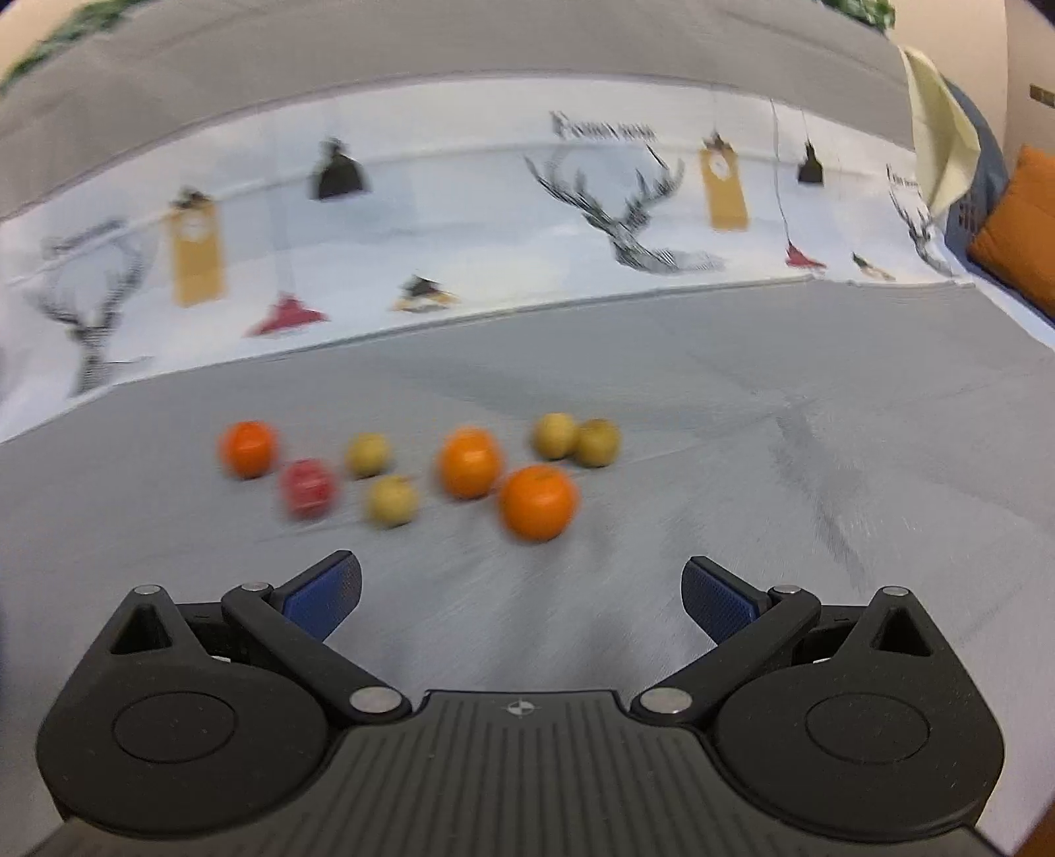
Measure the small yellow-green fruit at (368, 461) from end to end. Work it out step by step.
Real size ≈ 2.5 cm
Edge pixels: (368, 433), (368, 477)
Apparent size = 477 − 433 = 44 px
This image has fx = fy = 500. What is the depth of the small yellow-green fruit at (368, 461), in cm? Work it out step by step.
Distance = focal length × real size / apparent size = 500 × 2.5 / 44 = 28.4 cm
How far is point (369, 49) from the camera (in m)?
0.373
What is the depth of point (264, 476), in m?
0.274
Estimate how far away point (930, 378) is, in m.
0.337
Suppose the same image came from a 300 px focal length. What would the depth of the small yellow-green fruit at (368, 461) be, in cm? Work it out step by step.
Distance = focal length × real size / apparent size = 300 × 2.5 / 44 = 17.0 cm
